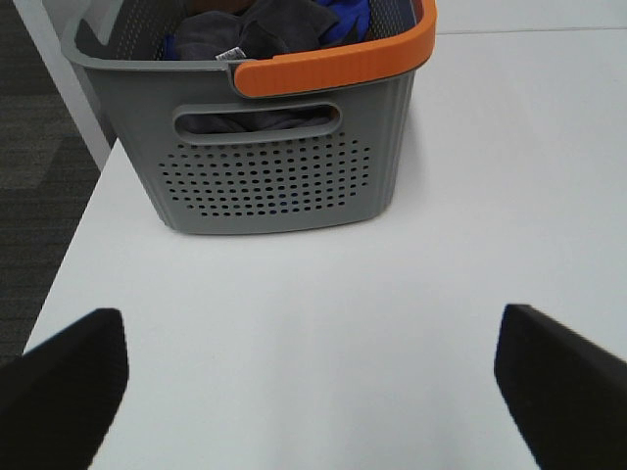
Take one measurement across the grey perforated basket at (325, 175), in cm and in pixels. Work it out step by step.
Real size ~ 25.0 cm
Opposite edges: (94, 89), (394, 180)
Size in pixels = sqrt((394 - 94)**2 + (180 - 89)**2) = 313 px
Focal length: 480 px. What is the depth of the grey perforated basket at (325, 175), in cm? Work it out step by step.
Distance from the camera = focal length * real size / size in pixels = 480 * 25.0 / 313 = 38.3 cm
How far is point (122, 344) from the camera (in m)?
0.118
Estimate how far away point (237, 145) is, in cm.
36.5
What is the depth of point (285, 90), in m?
0.317
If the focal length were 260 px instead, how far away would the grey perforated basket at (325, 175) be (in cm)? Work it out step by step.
Distance from the camera = focal length * real size / size in pixels = 260 * 25.0 / 313 = 20.8 cm
